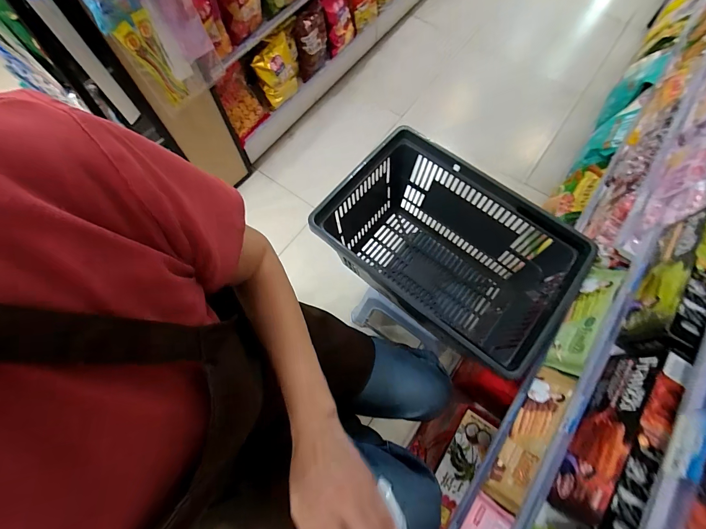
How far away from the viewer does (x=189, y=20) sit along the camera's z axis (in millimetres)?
776

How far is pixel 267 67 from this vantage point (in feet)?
3.683

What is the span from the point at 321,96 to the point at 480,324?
123.9cm

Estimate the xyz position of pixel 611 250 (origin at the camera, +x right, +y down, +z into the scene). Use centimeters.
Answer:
(48.2, -2.6, 60.4)

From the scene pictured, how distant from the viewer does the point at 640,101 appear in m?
0.986

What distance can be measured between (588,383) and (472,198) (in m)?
0.425

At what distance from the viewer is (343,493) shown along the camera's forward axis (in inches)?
11.23

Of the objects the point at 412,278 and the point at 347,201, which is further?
the point at 412,278

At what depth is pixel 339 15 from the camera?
1.263 meters

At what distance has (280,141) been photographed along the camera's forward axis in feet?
4.655

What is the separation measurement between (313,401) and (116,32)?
2.554 ft

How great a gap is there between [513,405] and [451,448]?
0.171 metres

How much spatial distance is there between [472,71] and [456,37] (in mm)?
185

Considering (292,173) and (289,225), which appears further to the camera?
(292,173)

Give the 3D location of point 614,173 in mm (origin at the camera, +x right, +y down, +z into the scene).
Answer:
(667, -231, 827)

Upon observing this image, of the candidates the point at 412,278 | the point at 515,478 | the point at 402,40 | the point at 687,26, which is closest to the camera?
the point at 515,478

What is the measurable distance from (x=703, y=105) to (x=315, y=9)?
3.829ft

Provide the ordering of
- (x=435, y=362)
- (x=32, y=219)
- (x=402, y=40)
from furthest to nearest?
(x=402, y=40) > (x=435, y=362) > (x=32, y=219)

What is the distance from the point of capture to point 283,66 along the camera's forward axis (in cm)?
114.1

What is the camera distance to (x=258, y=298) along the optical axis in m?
0.379

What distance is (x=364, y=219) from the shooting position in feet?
2.693

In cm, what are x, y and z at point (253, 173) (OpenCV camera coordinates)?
(-41.1, -37.5, 134.4)

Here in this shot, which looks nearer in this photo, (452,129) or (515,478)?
(515,478)
